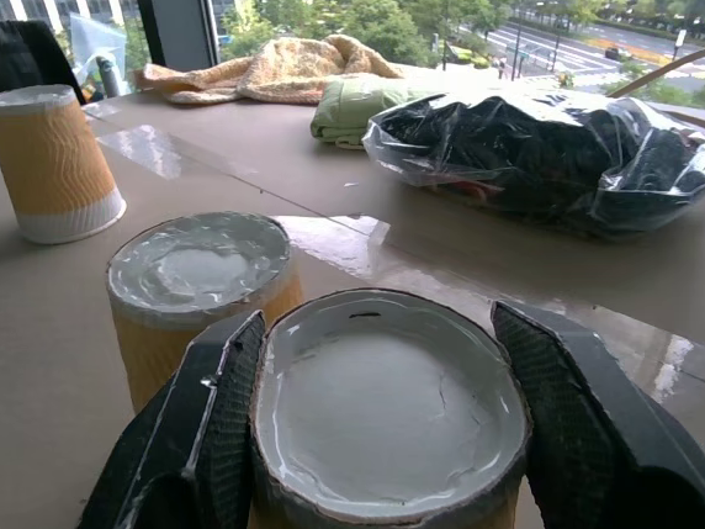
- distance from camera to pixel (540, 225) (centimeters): 31.4
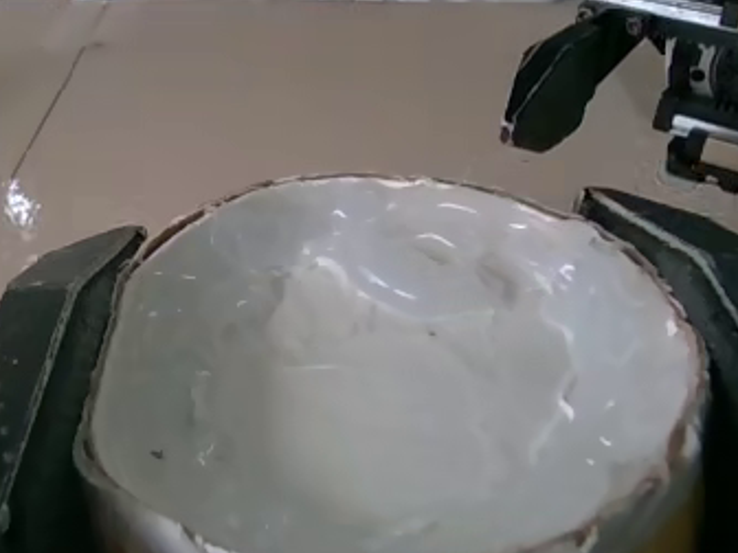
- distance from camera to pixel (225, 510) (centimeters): 6.4
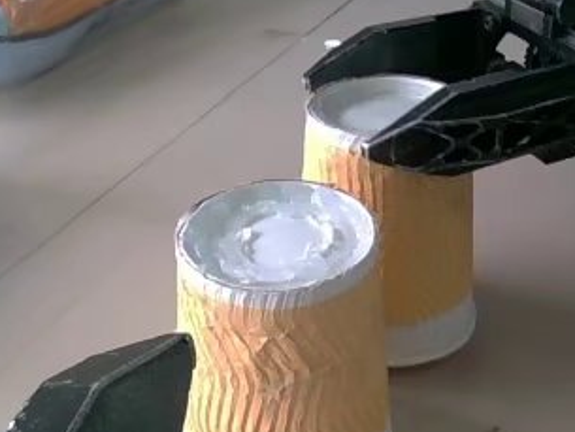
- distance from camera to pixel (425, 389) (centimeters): 24.9
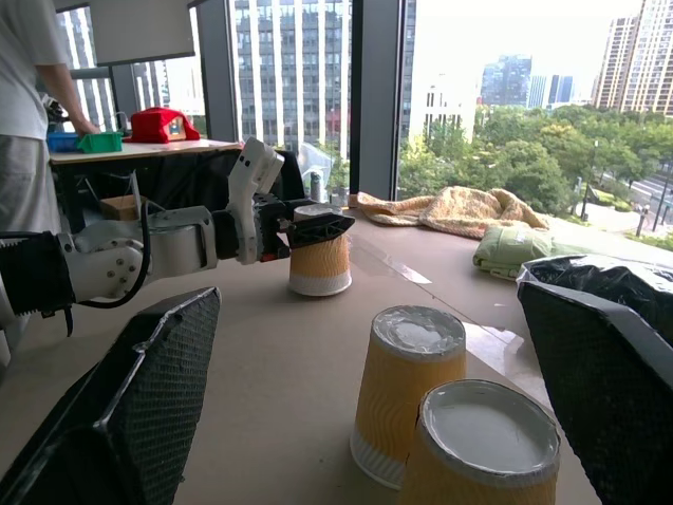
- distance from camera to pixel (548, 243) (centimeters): 49.9
